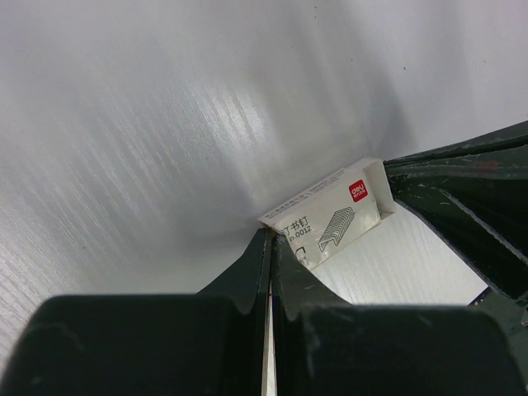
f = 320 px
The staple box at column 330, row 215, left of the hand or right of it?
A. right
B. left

A

